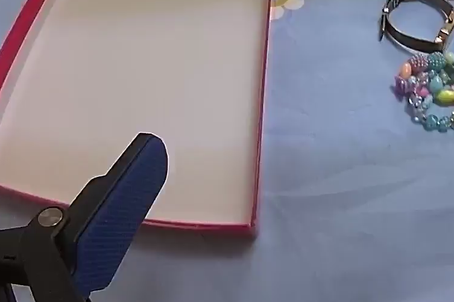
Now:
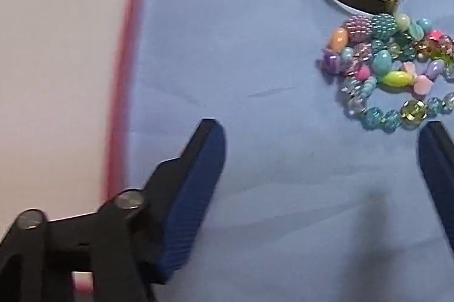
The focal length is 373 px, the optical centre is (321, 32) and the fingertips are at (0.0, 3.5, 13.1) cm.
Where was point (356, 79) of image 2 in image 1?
[419, 96]
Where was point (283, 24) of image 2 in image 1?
[365, 63]
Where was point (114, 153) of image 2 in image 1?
[259, 148]
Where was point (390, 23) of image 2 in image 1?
[441, 59]
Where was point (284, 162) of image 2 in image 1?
[369, 152]
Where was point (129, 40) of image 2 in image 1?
[263, 73]
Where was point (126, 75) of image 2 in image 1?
[262, 97]
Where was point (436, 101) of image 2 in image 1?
out of view
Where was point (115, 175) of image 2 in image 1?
[259, 159]
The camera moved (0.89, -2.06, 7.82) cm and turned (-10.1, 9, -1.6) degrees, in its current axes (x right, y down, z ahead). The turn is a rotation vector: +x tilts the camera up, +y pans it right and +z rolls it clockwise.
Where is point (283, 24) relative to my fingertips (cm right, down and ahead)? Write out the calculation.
Same point in image 1: (365, 63)
Lens distortion: small
Without the rotation = (365, 63) rotated by (10.1, -9, 1.6) degrees = (306, -3)
Shift in y = -3 - 24 = -27 px
Pixels from centre = -3 - 32 = -35 px
Depth = (focal length · move down - pixels from centre · move ahead) / shift = (373 · (-2.06) - (-35) · 7.82) / (-27) = (-768.38 - (-273.7)) / (-27) = -494.68 / (-27) = 18.3 cm
Right of the camera = (x - centre x) · depth / focal length = (283 - 321) · 18.3 / 373 = -1.9 cm
Down from the camera = (y - centre y) · depth / focal length = (24 - 32) · 18.3 / 373 = -0.4 cm
Offset = (right, down, depth) - fingertips = (-1.9, -0.4, 18.3) - (0.0, 3.5, 13.1) = (-1.9, -3.9, 5.2) cm
Between the fingers? no
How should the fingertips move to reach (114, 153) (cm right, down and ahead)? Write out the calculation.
Same point in image 1: (259, 148)
Lens distortion: too large to triangulate
Estimated depth ≈ 11.7 cm
Right of the camera ≈ -7.6 cm
Down from the camera ≈ 4.5 cm
Offset = (right, down, depth) - fingertips = (-7.6, 4.5, 11.7) - (0.0, 3.5, 13.1) = (-7.6, 1.0, -1.4) cm
Between the fingers? no
